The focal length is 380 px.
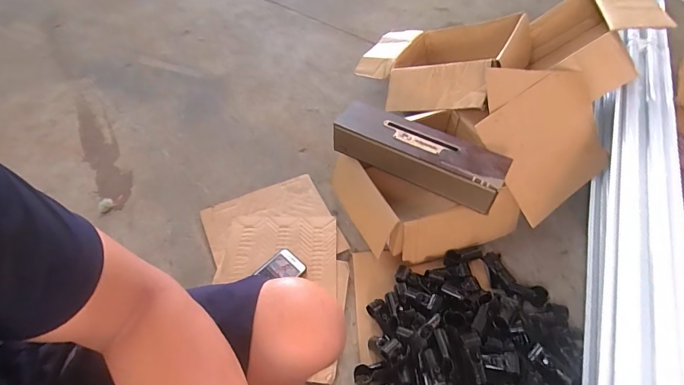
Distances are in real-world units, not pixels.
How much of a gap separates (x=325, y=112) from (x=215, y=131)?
0.36m

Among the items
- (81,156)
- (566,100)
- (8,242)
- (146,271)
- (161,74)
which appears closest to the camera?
(8,242)

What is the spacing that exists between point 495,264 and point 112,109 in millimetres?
1328

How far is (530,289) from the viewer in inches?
31.41

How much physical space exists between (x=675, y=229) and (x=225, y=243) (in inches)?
37.29

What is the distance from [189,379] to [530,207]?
0.79m

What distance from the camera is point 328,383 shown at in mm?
704

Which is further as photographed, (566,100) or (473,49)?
(473,49)

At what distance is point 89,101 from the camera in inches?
53.58

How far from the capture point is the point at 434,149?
2.628ft

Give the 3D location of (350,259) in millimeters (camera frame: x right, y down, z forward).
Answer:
(19, 155, 870)

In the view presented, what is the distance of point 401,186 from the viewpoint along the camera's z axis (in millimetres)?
985

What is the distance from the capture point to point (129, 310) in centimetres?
31.5

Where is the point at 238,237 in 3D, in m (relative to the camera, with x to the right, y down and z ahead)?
(-0.253, 0.110, 0.917)

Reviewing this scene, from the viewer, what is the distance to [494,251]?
882 mm

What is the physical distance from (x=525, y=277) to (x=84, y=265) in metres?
0.84

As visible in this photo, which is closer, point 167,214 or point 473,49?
point 167,214

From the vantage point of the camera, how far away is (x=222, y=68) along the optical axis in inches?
60.92

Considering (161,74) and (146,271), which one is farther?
(161,74)

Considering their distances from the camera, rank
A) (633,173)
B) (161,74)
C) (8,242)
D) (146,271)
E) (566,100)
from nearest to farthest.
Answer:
(8,242)
(146,271)
(633,173)
(566,100)
(161,74)

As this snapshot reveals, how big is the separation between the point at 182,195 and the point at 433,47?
908mm

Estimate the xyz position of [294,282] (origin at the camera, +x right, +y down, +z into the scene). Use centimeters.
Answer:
(-5.2, 9.9, 40.9)

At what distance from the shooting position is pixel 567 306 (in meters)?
0.80
